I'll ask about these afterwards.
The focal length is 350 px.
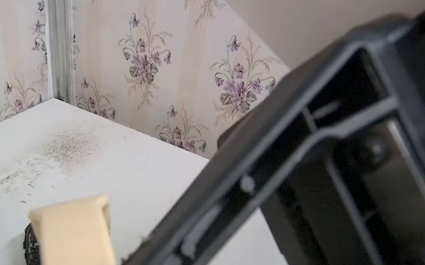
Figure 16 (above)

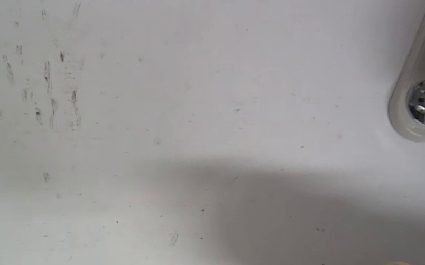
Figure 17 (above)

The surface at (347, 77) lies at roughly 27.0 cm from the camera.
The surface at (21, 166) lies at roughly 21.5 cm from the camera.
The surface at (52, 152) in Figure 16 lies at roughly 61.2 cm from the camera.
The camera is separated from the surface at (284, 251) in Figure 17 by 23.2 cm.
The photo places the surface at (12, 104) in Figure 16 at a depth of 73.5 cm.
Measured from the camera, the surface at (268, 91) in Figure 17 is 25.8 cm away.
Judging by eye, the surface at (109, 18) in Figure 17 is 25.2 cm from the camera.
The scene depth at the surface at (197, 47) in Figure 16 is 72.1 cm.
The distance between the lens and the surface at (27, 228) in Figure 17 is 20.6 cm.
